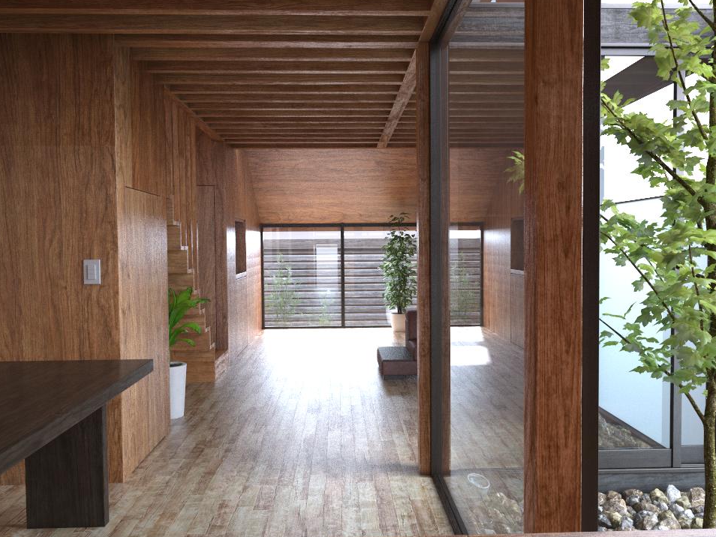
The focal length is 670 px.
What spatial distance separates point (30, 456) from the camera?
293 cm

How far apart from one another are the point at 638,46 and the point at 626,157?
588mm

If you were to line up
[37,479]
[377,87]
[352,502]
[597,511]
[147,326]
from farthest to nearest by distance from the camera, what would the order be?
[377,87] > [147,326] > [352,502] > [37,479] > [597,511]

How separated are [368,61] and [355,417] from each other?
2433 millimetres

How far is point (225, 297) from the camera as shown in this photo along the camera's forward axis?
268 inches

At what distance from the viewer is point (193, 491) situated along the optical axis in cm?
336

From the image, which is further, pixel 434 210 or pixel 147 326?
pixel 147 326

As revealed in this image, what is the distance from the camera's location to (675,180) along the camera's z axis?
2.67 metres

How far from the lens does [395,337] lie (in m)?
8.79

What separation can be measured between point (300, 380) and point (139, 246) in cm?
263

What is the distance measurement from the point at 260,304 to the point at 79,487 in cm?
670

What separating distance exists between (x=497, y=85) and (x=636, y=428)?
2354 millimetres

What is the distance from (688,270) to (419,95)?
5.83 ft

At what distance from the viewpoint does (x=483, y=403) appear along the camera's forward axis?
2.36 meters

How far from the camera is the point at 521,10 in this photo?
184 cm

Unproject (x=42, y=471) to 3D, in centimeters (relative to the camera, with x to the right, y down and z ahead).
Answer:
(-138, 89, 293)

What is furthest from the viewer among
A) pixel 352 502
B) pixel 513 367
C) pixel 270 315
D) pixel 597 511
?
pixel 270 315

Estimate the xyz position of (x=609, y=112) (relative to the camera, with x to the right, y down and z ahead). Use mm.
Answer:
(1081, -671, 2845)

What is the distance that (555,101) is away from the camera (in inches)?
55.9

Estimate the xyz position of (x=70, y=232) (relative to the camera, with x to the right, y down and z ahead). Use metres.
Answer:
(-1.48, -0.19, 3.44)

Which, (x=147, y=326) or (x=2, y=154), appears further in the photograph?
(x=147, y=326)

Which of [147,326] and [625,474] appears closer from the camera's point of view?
[625,474]

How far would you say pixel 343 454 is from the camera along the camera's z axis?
392 cm
